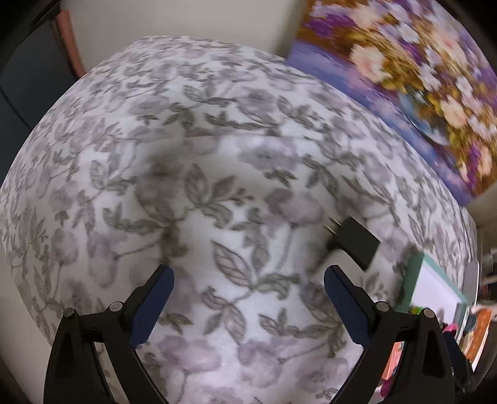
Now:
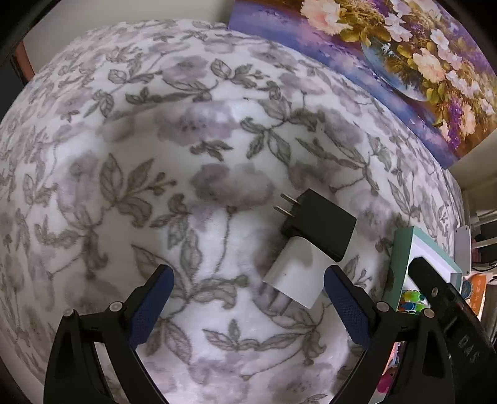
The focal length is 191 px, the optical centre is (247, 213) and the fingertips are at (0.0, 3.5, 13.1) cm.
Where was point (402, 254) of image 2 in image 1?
[413, 276]
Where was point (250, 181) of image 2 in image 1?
[308, 205]
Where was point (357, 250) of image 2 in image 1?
[378, 267]
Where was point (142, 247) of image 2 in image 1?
[220, 244]
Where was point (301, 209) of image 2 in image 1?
[342, 230]
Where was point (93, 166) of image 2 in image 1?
[178, 170]
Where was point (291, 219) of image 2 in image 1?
[335, 236]
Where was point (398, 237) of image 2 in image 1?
[412, 262]
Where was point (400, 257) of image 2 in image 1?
[411, 278]
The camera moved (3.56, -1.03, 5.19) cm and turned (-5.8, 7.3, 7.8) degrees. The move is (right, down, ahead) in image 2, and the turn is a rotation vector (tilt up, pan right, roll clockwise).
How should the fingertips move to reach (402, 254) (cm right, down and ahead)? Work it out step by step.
In image 1: (413, 276)
Lens distortion: too large to triangulate
Depth ≈ 15.7 cm
Right of the camera ≈ 17.2 cm
Down from the camera ≈ 4.6 cm
Offset = (right, down, depth) - fingertips = (17.2, 4.6, 15.7) - (0.0, 3.5, 13.1) = (17.2, 1.1, 2.6) cm
Between the fingers? no
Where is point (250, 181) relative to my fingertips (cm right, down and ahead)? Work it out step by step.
In image 1: (308, 205)
Lens distortion: small
With the camera's turn undone = (308, 205) rotated by (5.8, -7.3, -7.8) degrees = (280, 180)
Shift in x = 280 - 250 = 30 px
Pixels from centre = 280 - 247 = 33 px
Depth = (focal length × move right - pixels from centre × move ahead) / shift = (191 × 3.56 - 33 × 5.19) / 30 = (679.96 - 171.27) / 30 = 508.69 / 30 = 17.0 cm
Right of the camera = (x - centre x) × depth / focal length = (250 - 247) × 17.0 / 191 = 0.3 cm
Down from the camera = (y - centre y) × depth / focal length = (181 - 213) × 17.0 / 191 = -2.8 cm
Offset = (right, down, depth) - fingertips = (0.3, -2.8, 17.0) - (0.0, 3.5, 13.1) = (0.3, -6.3, 3.9) cm
Between the fingers? no
